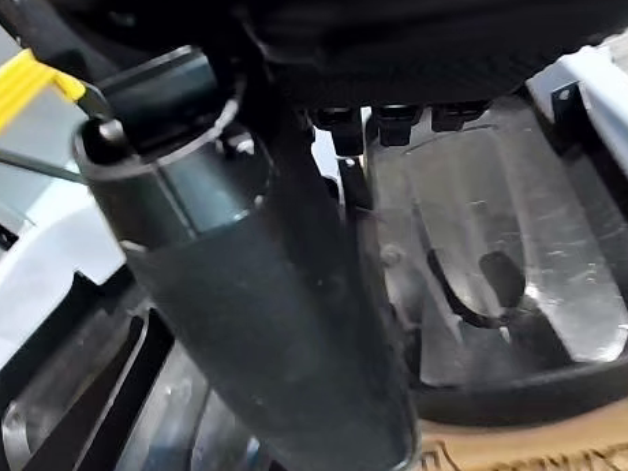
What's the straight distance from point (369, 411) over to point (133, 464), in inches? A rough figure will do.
Close to 9 in.
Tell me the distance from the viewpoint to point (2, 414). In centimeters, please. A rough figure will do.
Estimated at 33 cm.
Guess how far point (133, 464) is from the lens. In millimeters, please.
254 mm.
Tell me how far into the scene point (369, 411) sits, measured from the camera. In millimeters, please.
Somewhere near 84 mm.
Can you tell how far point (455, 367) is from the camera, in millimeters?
Looks like 160 mm.
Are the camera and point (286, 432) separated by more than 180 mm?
No.
